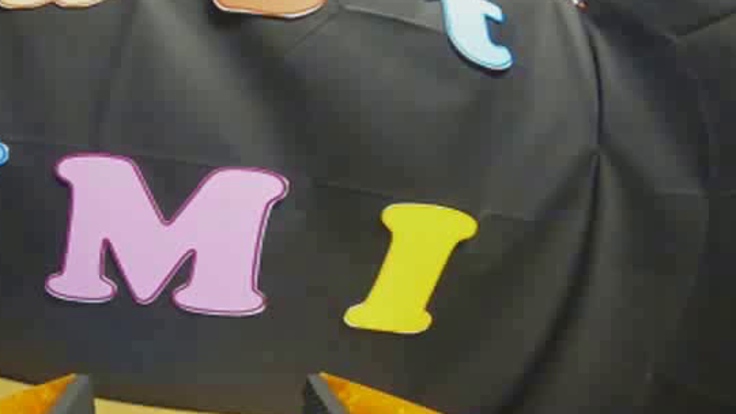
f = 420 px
(1) Report the point-to-point distance between the spot at pixel (467,388) and the spot at pixel (410,324). Use centimeters.
Solution: 30.8 cm
(2) Work out how far the spot at pixel (467,388) is from the camera's viewpoint. Use centimeters.
Solution: 85.6 cm
(3) I'd like the distance from the camera to the spot at pixel (238,40). Use centimeters.
Solution: 54.6 cm
(4) Distance from the spot at pixel (238,40) to the spot at pixel (36,166) in centimeters?
Solution: 37.7 cm
(5) From the camera's point of view, which is nearer: the spot at pixel (36,166) or the spot at pixel (438,198)?
Solution: the spot at pixel (36,166)
(6) From this vantage point, how far off is the spot at pixel (410,324) in centimeters?
Solution: 74.2 cm
